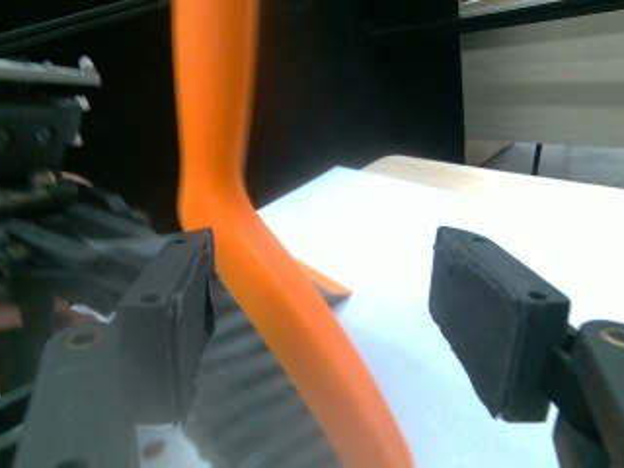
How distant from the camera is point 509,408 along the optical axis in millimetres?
73

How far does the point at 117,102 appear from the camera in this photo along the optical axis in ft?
2.583

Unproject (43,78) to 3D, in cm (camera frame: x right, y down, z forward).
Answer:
(-11.5, -6.7, 17.4)

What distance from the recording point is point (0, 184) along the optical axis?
176 mm

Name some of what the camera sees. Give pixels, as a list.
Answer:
- handle (211, 125)

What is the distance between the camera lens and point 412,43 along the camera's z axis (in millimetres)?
1134

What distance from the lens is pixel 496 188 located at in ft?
1.629

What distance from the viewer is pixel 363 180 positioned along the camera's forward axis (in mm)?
570

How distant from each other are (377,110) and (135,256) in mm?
1065

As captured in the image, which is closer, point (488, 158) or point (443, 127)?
point (443, 127)

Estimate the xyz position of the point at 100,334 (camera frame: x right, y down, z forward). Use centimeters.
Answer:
(-3.4, 1.6, 6.7)

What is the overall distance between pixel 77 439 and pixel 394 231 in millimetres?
408

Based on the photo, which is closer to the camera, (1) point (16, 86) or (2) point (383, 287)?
(1) point (16, 86)

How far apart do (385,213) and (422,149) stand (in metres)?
0.846

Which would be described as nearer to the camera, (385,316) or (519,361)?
(519,361)

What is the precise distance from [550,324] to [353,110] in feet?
3.546

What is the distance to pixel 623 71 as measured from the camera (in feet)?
3.918

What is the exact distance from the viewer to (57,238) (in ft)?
0.508
